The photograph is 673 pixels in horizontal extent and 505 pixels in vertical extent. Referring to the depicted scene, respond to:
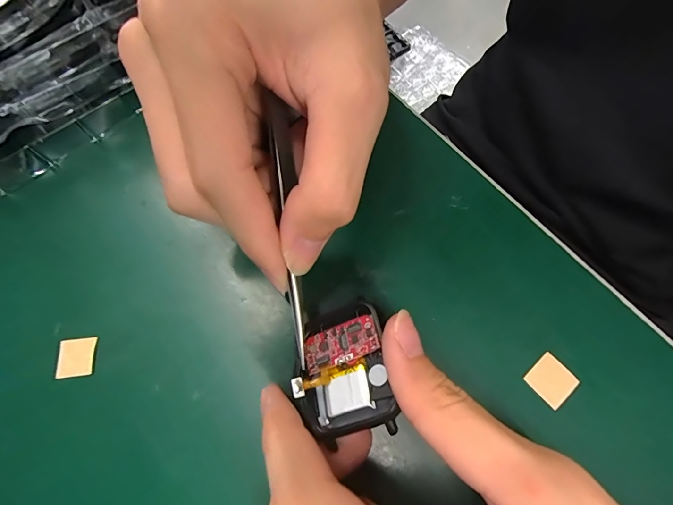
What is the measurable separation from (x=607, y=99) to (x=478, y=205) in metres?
0.206

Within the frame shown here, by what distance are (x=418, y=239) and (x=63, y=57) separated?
0.181 metres

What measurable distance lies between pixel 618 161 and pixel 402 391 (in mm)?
288

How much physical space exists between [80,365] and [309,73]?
14.7 cm

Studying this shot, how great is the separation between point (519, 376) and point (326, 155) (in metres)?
0.112

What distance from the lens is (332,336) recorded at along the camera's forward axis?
0.141 m

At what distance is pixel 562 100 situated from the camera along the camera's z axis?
30.8cm

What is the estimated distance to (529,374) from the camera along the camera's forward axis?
14.2 centimetres

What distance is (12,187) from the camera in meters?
0.182

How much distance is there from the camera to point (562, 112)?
309mm

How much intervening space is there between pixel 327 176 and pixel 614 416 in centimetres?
13.6

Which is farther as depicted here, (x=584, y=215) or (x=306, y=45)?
(x=584, y=215)

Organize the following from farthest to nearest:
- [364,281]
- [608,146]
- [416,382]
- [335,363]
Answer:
[608,146] → [364,281] → [335,363] → [416,382]

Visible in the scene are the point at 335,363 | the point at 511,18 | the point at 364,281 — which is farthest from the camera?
the point at 511,18

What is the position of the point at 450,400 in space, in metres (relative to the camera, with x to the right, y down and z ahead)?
(0.034, 0.044, 0.108)

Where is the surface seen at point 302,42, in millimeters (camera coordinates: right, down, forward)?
(-11, -69, 121)

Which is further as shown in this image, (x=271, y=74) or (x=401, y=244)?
(x=401, y=244)

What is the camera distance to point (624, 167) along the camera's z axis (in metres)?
0.282

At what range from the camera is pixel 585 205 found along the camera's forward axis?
31.1 centimetres

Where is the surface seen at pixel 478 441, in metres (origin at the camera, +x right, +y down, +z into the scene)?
(0.039, 0.052, 0.100)

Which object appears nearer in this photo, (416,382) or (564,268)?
(416,382)

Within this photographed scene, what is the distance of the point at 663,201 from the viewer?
0.266 metres

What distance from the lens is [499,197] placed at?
171 millimetres
